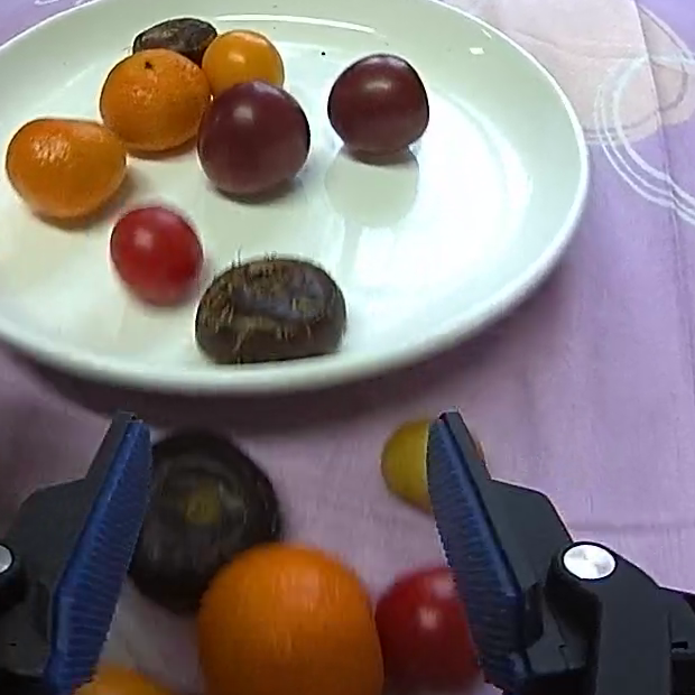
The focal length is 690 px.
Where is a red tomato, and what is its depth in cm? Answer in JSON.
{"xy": [156, 255], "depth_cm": 20.2}
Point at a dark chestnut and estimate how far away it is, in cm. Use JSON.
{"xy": [202, 506], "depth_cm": 15.7}
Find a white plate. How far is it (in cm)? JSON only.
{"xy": [511, 118], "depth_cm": 27.1}
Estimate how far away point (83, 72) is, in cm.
31.2
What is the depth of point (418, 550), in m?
0.167
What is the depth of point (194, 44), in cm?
29.9
